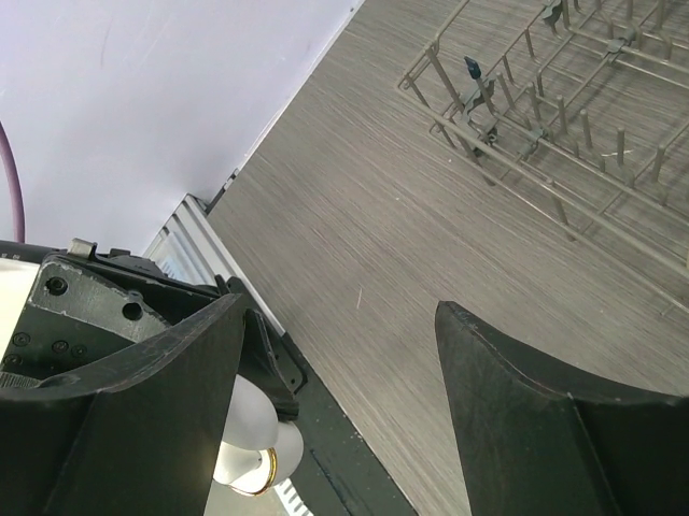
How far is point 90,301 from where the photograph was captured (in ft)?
0.584

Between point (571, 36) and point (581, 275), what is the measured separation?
243mm

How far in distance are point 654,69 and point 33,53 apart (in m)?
0.659

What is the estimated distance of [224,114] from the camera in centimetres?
67.4

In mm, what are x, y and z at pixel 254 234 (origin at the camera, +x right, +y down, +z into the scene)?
(-133, -33, 611)

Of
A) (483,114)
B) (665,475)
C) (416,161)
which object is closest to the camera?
(665,475)

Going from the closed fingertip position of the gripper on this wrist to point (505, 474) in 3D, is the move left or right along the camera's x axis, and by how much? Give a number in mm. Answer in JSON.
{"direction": "right", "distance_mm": 35}

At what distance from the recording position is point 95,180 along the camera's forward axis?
62.3cm

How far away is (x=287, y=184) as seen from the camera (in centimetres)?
59.9

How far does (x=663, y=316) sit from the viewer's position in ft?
1.089

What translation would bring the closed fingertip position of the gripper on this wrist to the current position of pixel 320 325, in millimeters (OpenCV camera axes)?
(-28, 64, 359)

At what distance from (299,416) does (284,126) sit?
412mm

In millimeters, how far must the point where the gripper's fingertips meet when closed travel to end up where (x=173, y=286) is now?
105

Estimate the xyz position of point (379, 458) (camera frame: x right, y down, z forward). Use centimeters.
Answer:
(3.4, 20.6, 42.8)

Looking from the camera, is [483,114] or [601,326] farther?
[483,114]

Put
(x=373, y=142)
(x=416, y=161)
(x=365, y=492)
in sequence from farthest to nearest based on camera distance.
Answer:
1. (x=373, y=142)
2. (x=416, y=161)
3. (x=365, y=492)

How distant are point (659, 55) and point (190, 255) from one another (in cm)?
63.9

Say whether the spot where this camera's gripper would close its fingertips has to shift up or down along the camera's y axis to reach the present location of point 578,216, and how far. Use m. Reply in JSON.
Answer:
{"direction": "up", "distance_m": 0.055}

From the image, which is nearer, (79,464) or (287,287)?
(79,464)

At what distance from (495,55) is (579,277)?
270 millimetres

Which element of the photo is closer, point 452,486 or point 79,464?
point 79,464

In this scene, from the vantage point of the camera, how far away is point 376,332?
0.466 m

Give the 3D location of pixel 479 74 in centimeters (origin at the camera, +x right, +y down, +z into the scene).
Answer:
(11.2, -15.4, 35.2)

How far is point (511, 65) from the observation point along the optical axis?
45.9 centimetres

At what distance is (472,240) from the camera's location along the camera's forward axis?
17.07 inches

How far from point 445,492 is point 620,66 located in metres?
0.432

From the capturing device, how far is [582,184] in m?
0.387
